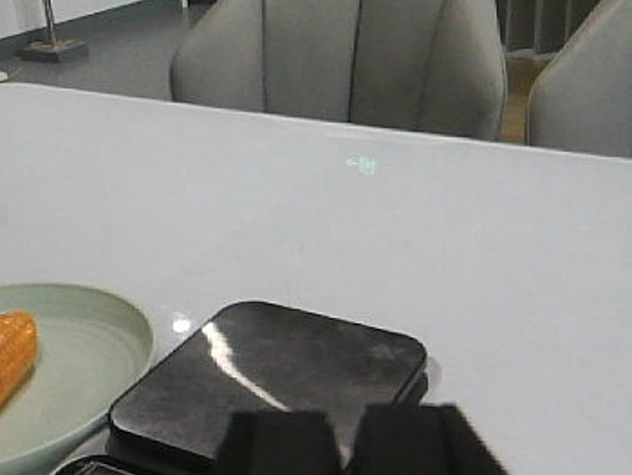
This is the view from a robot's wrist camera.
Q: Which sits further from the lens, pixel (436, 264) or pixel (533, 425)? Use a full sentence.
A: Between pixel (436, 264) and pixel (533, 425), the one that lies farther from the camera is pixel (436, 264).
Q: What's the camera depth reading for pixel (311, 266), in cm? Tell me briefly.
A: The distance between the lens and pixel (311, 266) is 69.9 centimetres.
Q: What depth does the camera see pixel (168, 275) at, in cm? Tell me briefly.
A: Looking through the camera, pixel (168, 275) is about 69.1 centimetres away.
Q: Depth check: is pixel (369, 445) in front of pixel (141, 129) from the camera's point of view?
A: yes
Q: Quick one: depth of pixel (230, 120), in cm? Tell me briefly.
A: The camera depth at pixel (230, 120) is 105.2 centimetres.
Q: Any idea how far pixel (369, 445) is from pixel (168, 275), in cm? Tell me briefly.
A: Straight-line distance, pixel (369, 445) to pixel (168, 275): 60.3 centimetres.
